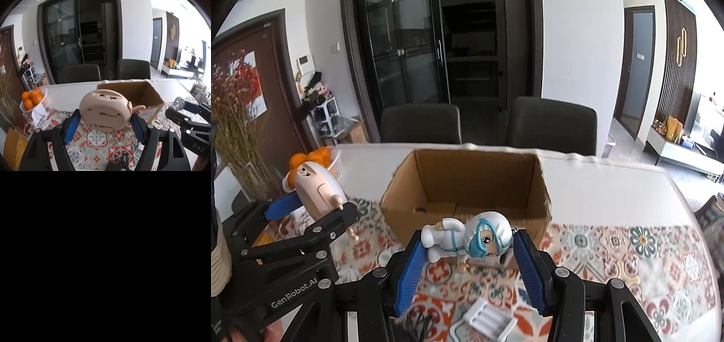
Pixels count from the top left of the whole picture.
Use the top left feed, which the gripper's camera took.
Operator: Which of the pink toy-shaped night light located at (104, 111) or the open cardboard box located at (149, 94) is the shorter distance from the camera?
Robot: the pink toy-shaped night light
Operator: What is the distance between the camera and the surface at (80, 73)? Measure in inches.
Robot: 26.7 inches
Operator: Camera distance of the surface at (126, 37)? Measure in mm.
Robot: 1121 millimeters
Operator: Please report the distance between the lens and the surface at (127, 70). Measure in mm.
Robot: 791 millimeters
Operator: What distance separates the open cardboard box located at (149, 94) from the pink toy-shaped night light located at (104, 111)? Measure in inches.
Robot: 12.6 inches
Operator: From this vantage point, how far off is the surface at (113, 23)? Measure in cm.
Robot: 112.0 centimeters
